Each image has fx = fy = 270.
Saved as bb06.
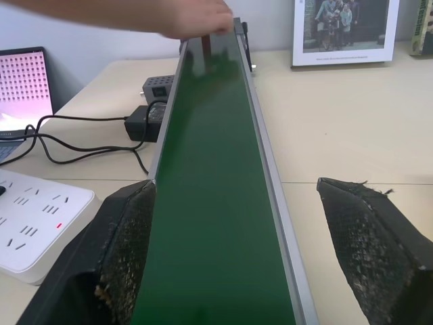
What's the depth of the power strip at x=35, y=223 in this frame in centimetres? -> 24 cm.
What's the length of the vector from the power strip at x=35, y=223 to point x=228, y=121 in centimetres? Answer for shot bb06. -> 20 cm.
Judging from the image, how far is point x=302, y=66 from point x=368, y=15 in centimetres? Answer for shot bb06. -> 13 cm.
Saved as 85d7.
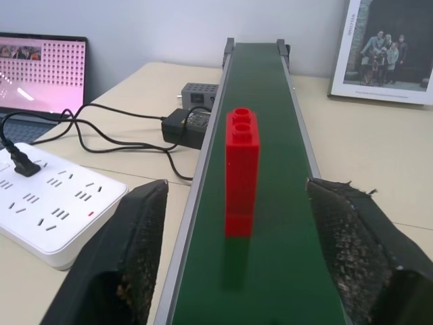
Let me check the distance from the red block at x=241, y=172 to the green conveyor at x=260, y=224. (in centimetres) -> 5 cm.
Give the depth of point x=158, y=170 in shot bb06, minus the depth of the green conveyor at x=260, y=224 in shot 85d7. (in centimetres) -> 4 cm.
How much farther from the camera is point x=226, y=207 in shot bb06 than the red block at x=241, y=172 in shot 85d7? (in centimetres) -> 4 cm.
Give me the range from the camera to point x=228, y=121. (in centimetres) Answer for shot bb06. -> 25 cm.
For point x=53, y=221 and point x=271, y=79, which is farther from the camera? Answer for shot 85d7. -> Point x=271, y=79.
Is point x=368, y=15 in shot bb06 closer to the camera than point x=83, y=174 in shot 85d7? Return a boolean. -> False
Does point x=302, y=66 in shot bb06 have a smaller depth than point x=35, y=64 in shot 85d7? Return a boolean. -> True
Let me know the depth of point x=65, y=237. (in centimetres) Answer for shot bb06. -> 23 cm.
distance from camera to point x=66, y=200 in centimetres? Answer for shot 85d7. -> 25 cm.
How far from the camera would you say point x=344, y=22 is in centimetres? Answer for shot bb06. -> 46 cm.
